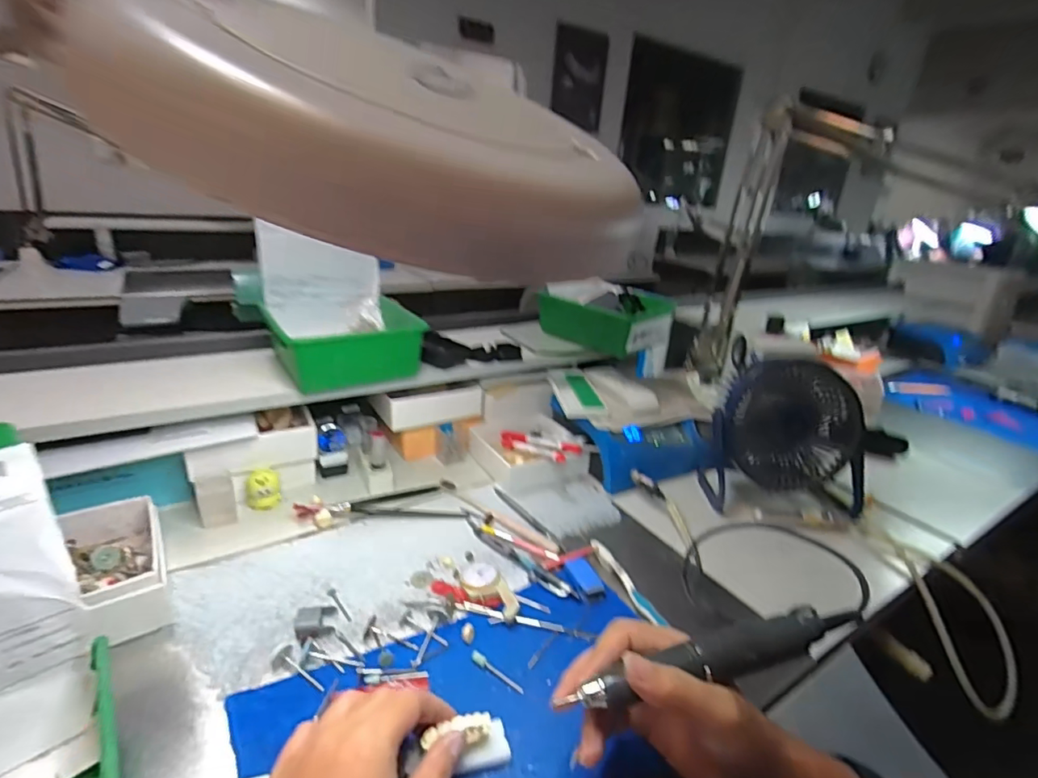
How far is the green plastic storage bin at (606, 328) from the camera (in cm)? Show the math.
Edges: (538, 322), (673, 320)
Actual size ≈ 21.1 cm
Size in pixels = sqrt((673 - 538)^2 + (322 - 320)^2) = 135 px
Focal length ≈ 500 px
Depth = focal length * actual size / size in pixels = 500 * 21.1 / 135 = 78.1 cm
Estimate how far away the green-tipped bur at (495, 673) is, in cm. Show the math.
Edges: (471, 653), (522, 694)
Actual size ≈ 5.1 cm
Size in pixels = sqrt((522 - 471)^2 + (694 - 653)^2) = 65 px
Depth = focal length * actual size / size in pixels = 500 * 5.1 / 65 = 39.2 cm
